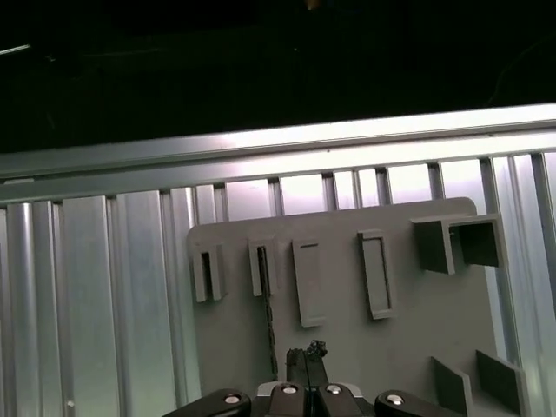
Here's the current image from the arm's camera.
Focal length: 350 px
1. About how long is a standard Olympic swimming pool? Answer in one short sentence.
A standard Olympic swimming pool is 50 metres long.
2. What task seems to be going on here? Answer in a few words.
Working at a slotted holder board
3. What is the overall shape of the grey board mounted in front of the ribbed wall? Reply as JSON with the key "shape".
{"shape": "rounded rectangle"}
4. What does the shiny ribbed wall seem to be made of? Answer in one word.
Metal
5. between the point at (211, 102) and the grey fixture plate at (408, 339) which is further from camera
point at (211, 102)
